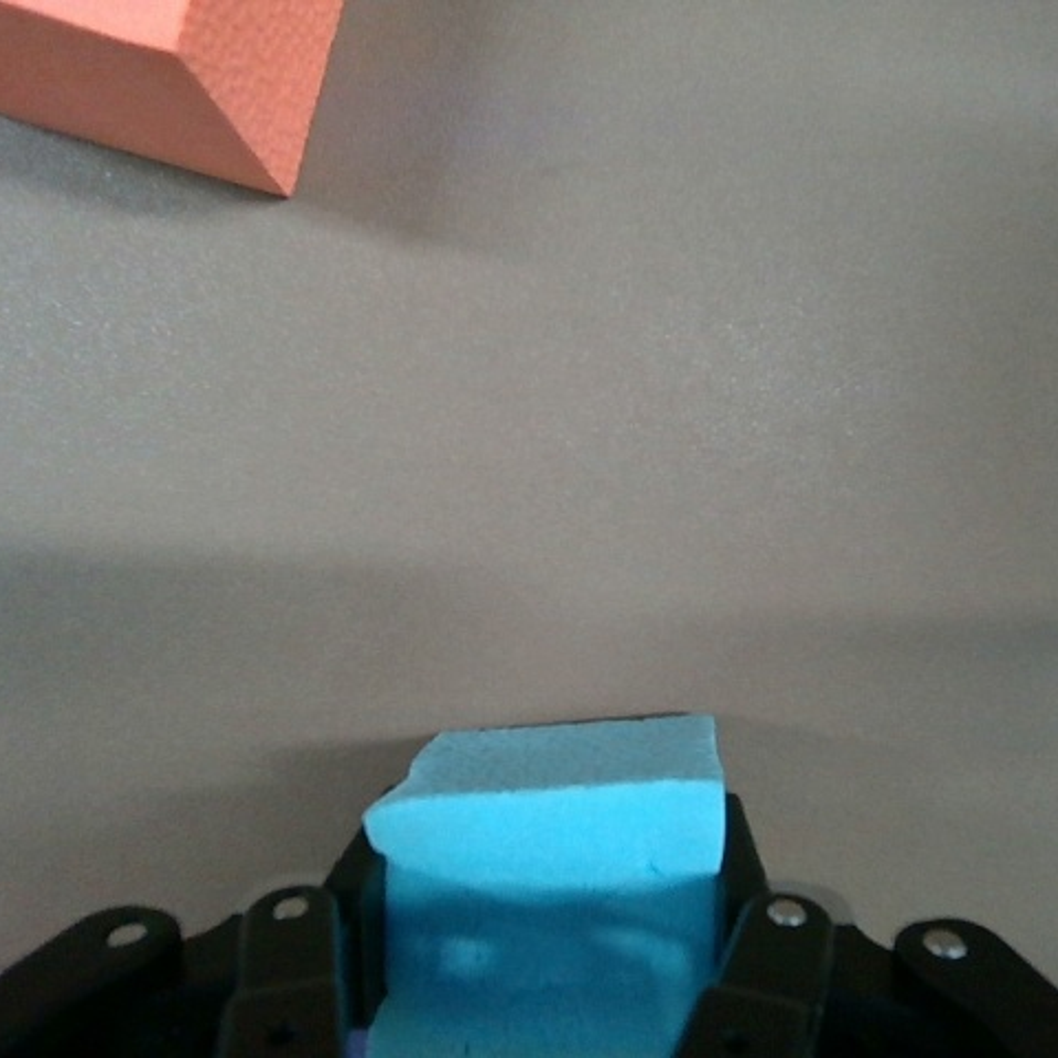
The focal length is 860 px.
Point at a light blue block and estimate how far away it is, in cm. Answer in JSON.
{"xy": [552, 854], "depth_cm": 12.4}
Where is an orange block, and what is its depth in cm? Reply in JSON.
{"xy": [203, 87], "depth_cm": 12.5}
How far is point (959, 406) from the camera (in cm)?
19.2
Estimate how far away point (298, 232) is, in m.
0.17
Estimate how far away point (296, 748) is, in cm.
18.0
